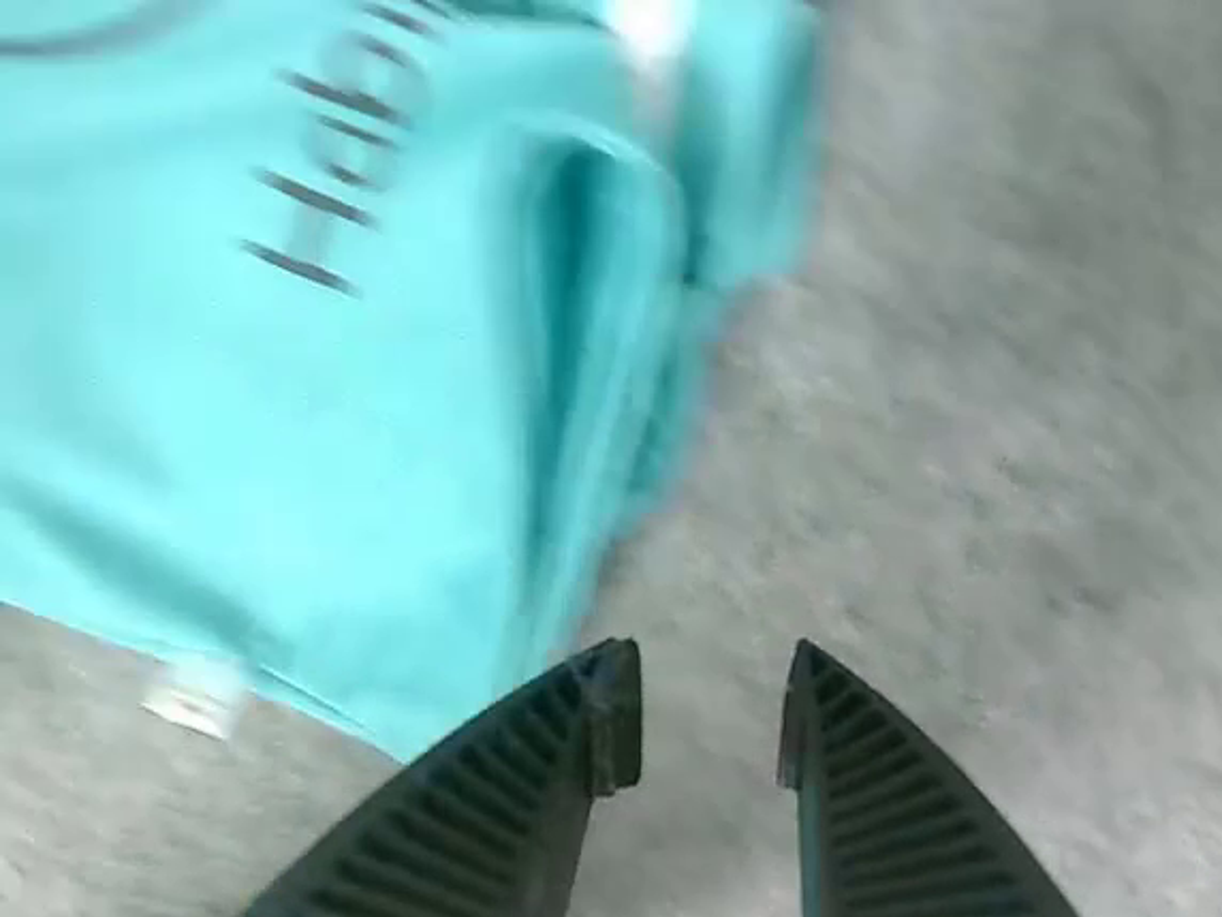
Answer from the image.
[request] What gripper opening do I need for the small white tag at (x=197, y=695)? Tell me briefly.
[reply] About 2.0 cm, judging by the image.
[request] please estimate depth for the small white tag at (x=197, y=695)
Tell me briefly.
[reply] The camera is 23.9 cm from the small white tag at (x=197, y=695).
